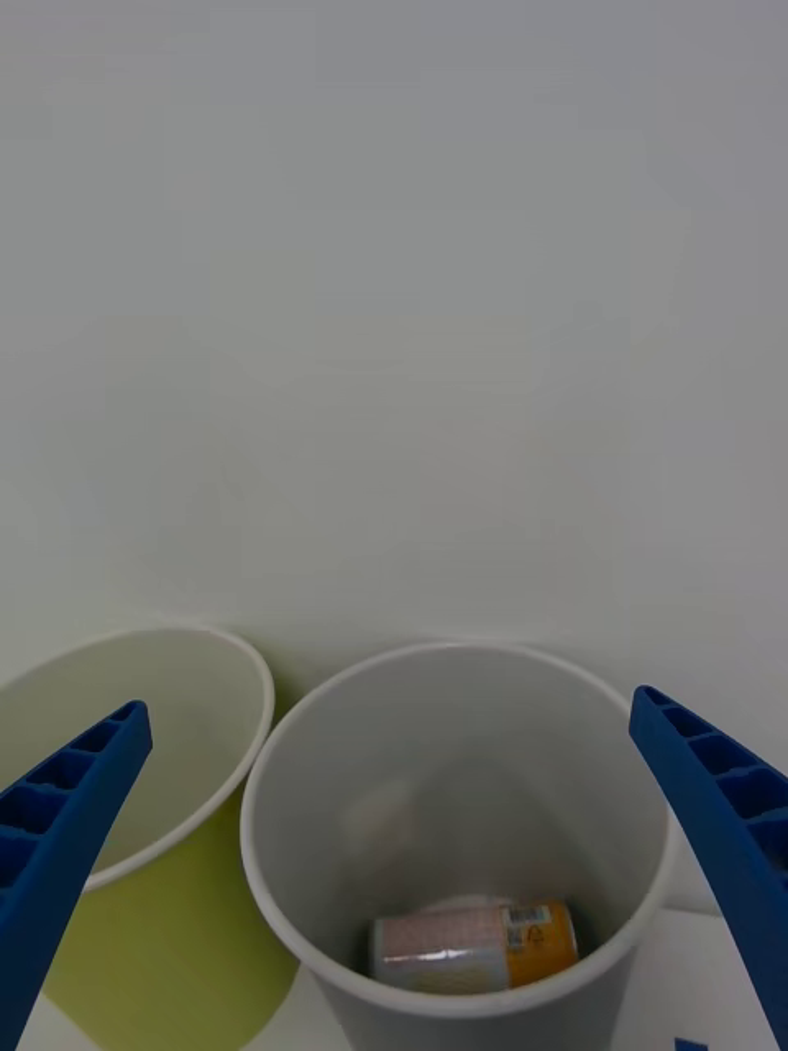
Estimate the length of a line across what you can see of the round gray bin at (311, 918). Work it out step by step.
Actual size ~ 19.1 cm
Edges: (242, 847), (680, 847)
Size in the image = 680 - 242 = 438 px
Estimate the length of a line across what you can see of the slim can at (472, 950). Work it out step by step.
Actual size ~ 12.1 cm
Edges: (372, 959), (574, 941)
Size in the image = sqrt((574 - 372)**2 + (959 - 941)**2) = 203 px
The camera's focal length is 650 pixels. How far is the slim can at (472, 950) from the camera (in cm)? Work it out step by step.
Distance from the camera = focal length * actual size / size in the image = 650 * 12.1 / 203 = 38.7 cm
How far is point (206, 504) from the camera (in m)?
0.407
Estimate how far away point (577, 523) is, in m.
0.351
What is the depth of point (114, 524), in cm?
43.5
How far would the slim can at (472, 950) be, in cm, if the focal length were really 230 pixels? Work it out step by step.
Distance from the camera = focal length * actual size / size in the image = 230 * 12.1 / 203 = 13.7 cm
